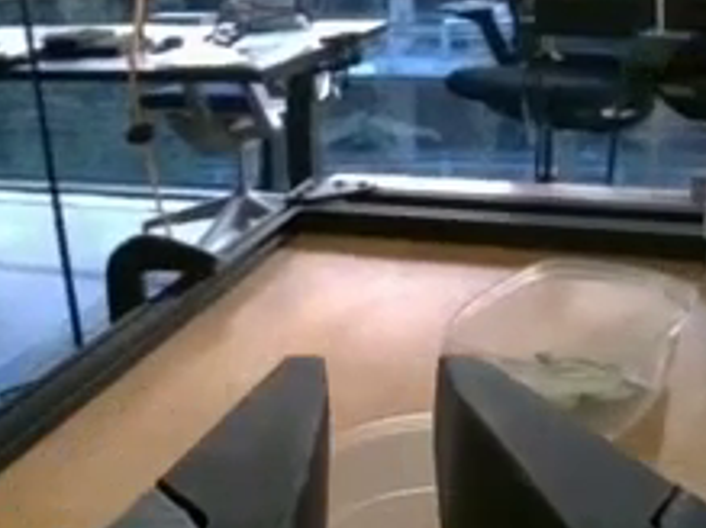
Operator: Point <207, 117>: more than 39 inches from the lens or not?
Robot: Yes.
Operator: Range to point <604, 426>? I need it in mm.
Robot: 515 millimetres.
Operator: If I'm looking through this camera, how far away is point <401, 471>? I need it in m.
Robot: 0.488 metres.
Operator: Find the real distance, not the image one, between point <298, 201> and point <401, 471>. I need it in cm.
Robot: 39.4 centimetres.
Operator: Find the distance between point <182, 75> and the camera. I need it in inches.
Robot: 80.7 inches.
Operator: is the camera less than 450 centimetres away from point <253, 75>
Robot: Yes.
